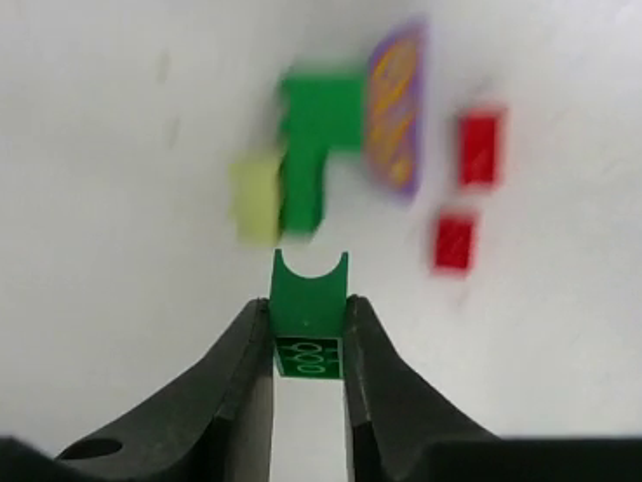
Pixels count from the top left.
If the robot pushed the red lego seen at (481, 124) sideways toward the pale yellow-green lego seen at (256, 188), would it push to the right or left, as seen by the camera?
=> Left.
Taking error as where the robot ended minus where it should be, in image x increasing rightward: if it should be at the red lego seen at (481, 124) but ended at the pale yellow-green lego seen at (256, 188), is the error negative or positive?
=> Negative.
